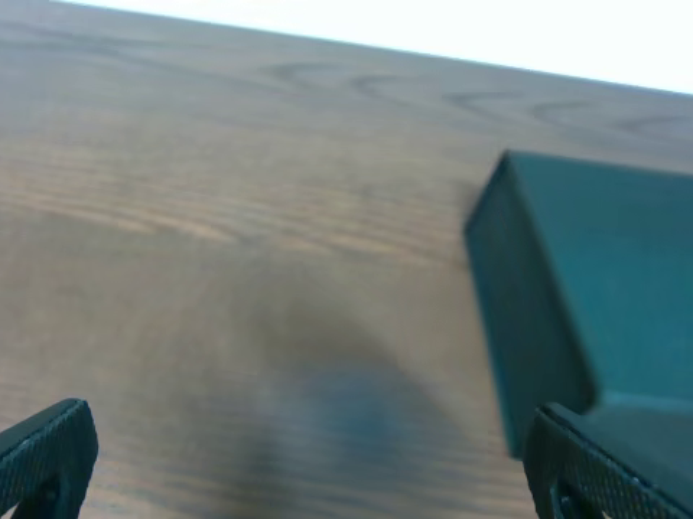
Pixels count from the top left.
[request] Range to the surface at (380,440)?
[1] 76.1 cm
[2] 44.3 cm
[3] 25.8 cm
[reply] 3
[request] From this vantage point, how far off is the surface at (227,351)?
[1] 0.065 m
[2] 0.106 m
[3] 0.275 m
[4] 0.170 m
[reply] 3
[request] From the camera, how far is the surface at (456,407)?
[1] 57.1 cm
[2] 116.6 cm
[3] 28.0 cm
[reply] 3
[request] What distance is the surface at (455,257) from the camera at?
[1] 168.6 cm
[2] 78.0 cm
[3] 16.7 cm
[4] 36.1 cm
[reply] 4
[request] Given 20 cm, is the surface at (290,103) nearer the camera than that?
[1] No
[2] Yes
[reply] 1
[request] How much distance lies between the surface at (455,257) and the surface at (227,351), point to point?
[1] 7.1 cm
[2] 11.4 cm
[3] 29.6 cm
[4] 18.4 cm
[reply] 4
